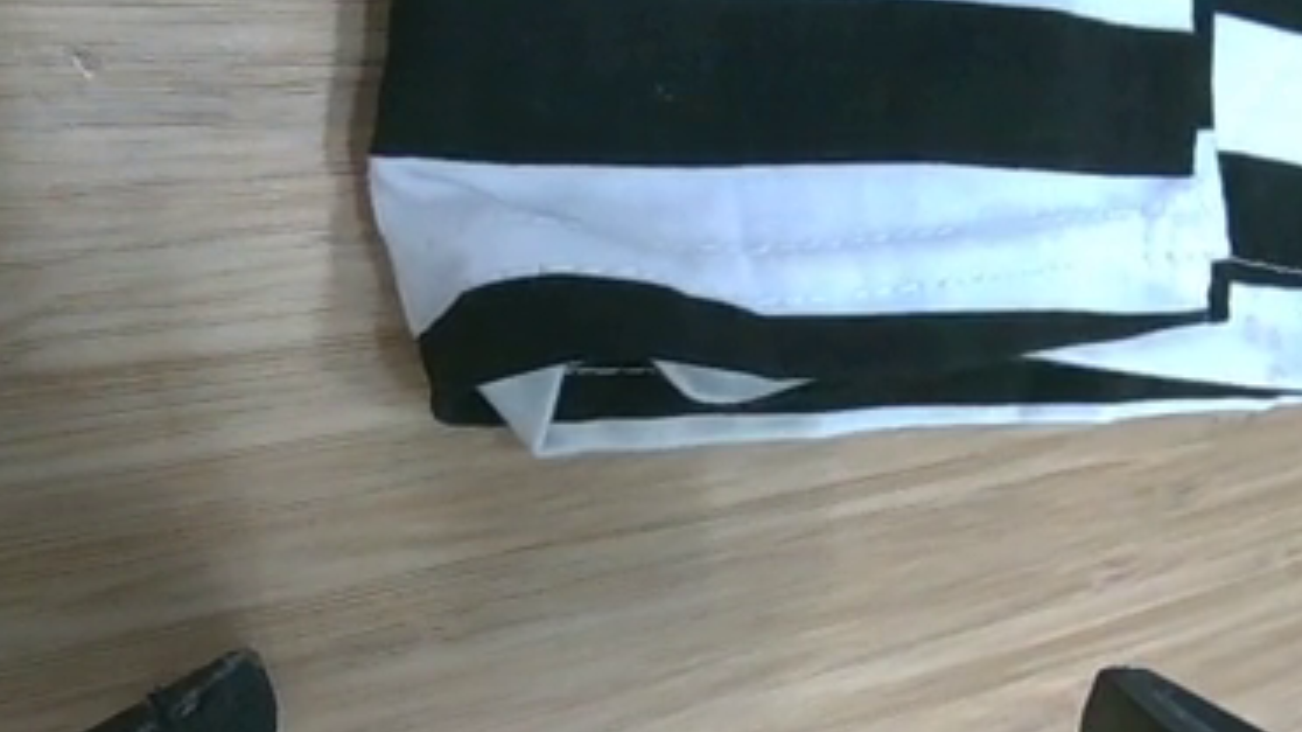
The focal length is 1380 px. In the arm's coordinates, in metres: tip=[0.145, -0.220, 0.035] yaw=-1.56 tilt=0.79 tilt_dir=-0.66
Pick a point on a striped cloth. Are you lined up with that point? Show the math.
Striped cloth: pixel (897, 50)
Where the gripper would land if lowered vertically: (570, 617)
Offset right in the image ≈ 0.039 m
Offset up in the image ≈ 0.068 m
Image right, in the arm's axes = (cos(yaw), sin(yaw)) = (cos(-1.56), sin(-1.56)) = (0.011, -1.000)
Image up, in the arm's axes = (-sin(yaw), cos(yaw)) = (1.000, 0.011)
Move = offset right × image right + offset up × image up = 0.039 × (0.011, -1.000) + 0.068 × (1.000, 0.011) = (0.068, -0.038) m
Target = tip + move = (0.145, -0.220) + (0.068, -0.038) = (0.213, -0.258) m
Length of the move = √(0.068² + (-0.038)²) = 0.078 m
Lined up (within 0.02 m)? 0.078 ≥ 0.02, so no
